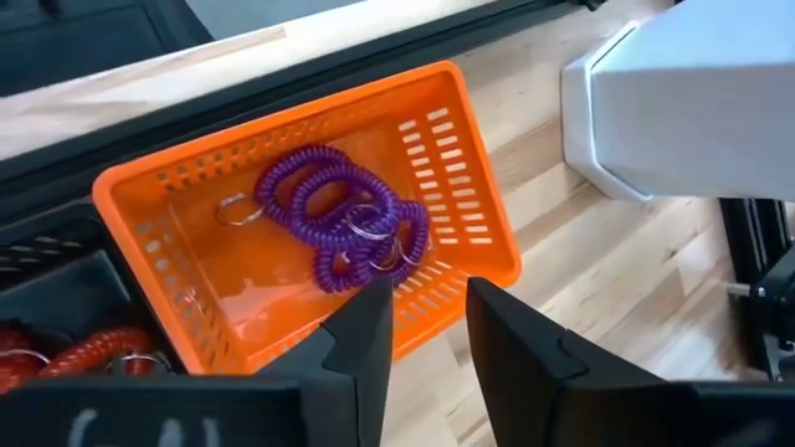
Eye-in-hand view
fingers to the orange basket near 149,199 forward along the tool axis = 57 mm
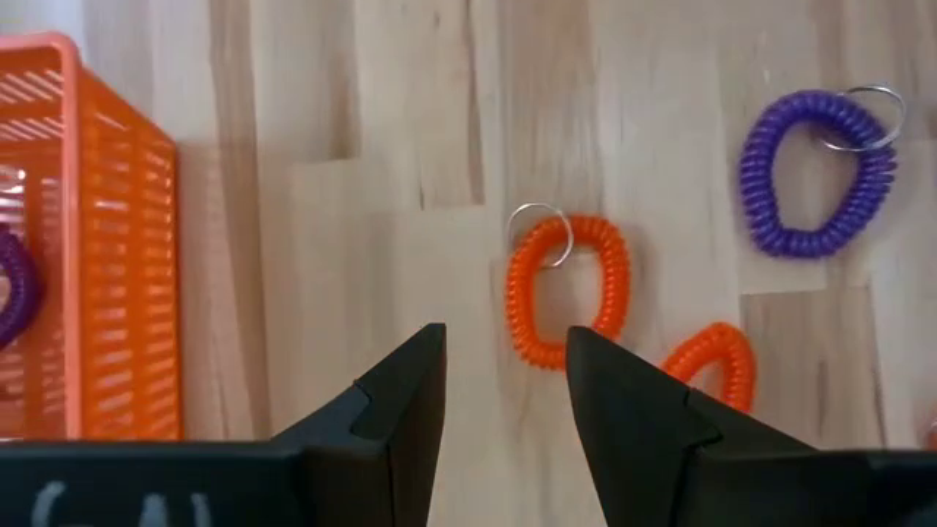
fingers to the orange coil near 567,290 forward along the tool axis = 62 mm
